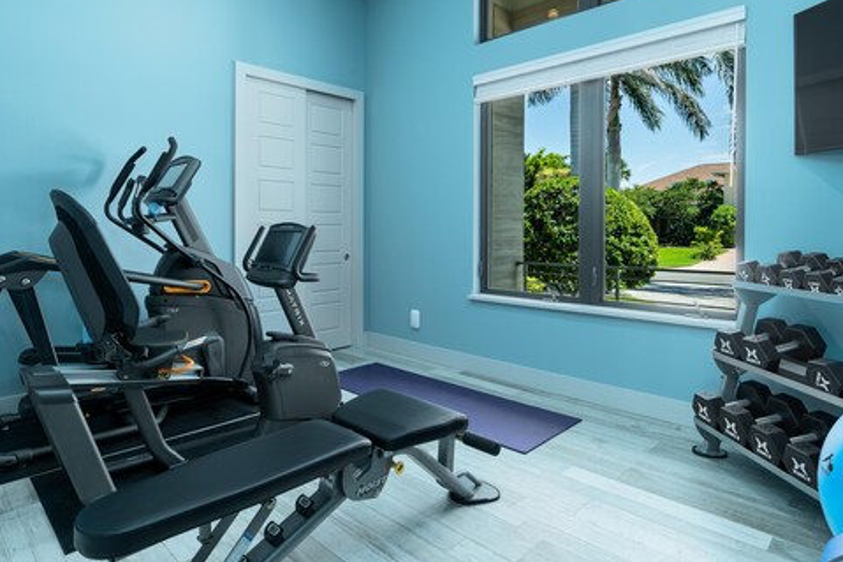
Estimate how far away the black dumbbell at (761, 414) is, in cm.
225.0
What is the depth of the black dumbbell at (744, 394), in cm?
243.6
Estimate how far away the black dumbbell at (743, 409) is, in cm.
233.8
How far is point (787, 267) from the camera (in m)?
2.311
